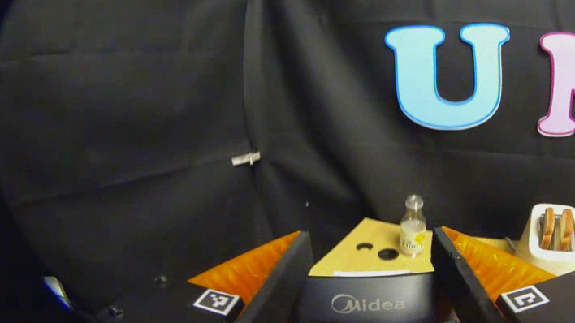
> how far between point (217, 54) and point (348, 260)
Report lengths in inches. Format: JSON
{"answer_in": 31.6}
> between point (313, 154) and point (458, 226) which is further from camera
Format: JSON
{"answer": "point (313, 154)"}
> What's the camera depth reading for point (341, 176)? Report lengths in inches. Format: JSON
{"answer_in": 31.7}
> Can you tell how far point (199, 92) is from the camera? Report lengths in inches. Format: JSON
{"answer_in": 30.6}
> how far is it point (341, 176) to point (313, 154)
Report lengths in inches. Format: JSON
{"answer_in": 4.8}
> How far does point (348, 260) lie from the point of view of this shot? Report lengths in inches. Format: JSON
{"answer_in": 24.5}
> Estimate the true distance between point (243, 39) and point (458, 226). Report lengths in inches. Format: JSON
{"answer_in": 39.1}
